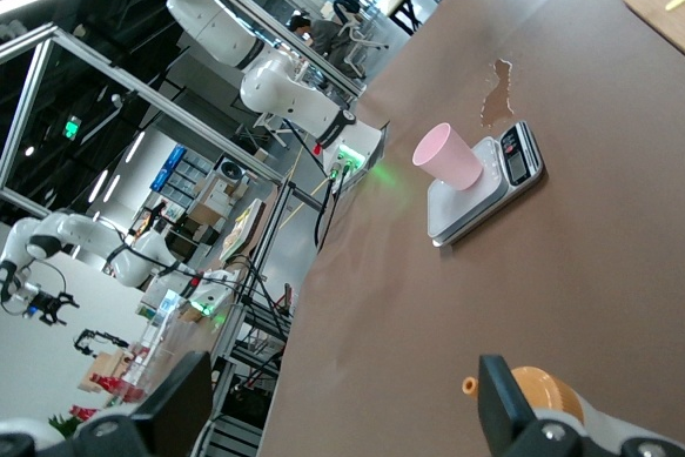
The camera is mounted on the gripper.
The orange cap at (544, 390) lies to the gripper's right.
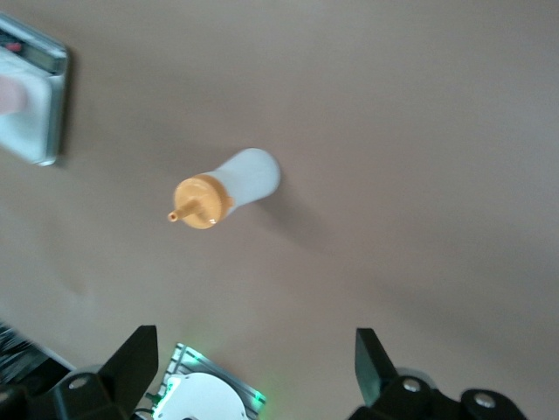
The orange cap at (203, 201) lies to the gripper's left.
